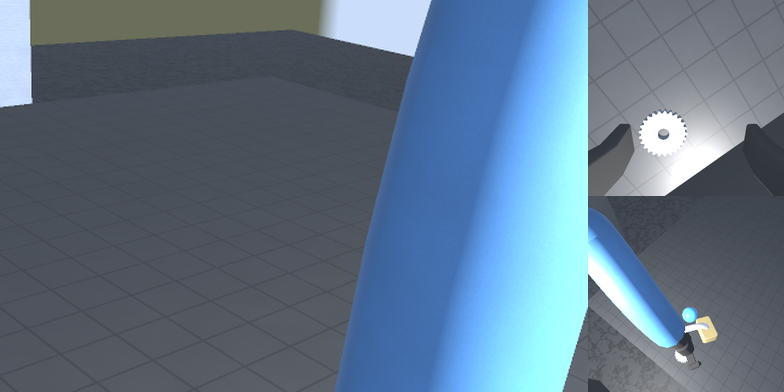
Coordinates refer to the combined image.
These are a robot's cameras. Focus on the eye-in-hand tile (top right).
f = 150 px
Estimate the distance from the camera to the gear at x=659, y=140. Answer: 18.4 cm
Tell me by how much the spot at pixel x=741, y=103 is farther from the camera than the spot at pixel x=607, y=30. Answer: 2.8 cm
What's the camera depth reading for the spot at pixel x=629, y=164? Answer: 19.9 cm
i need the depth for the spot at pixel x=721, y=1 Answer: 17.8 cm
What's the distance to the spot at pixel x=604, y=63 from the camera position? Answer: 17.7 cm
